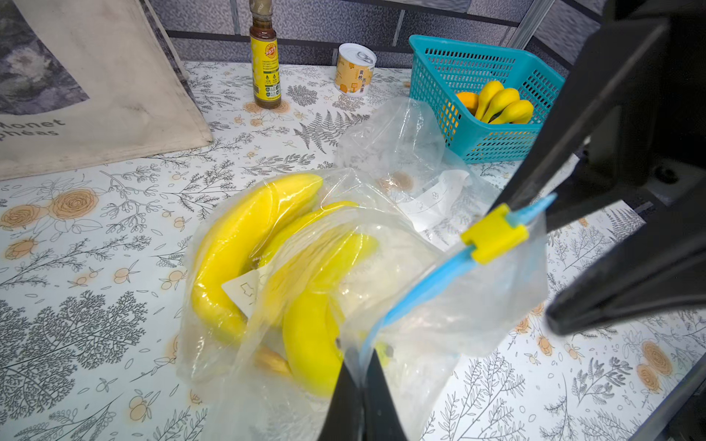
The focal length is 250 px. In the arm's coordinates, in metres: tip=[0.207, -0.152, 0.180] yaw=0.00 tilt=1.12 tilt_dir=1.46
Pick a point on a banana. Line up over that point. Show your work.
Banana: pixel (268, 208)
Going straight down, the gripper lands at: (315, 392)
Gap right in the picture ≈ -0.059 m
Gap up in the picture ≈ 0.117 m
Picture right, in the arm's axes = (cos(yaw), sin(yaw)) = (cos(0.00), sin(0.00)) = (1.000, 0.000)
Picture up, in the arm's axes = (-sin(yaw), cos(yaw)) = (0.000, 1.000)
Move = gap right × picture right + gap up × picture up = -0.059 × (1.000, 0.000) + 0.117 × (0.000, 1.000) = (-0.059, 0.117) m
New position = tip + move = (0.207, -0.152) + (-0.059, 0.117) = (0.148, -0.035) m
Length of the move = √((-0.059)² + 0.117²) = 0.131 m
Lined up to begin with (within 0.02 m)? 0.131 ≥ 0.02, so no
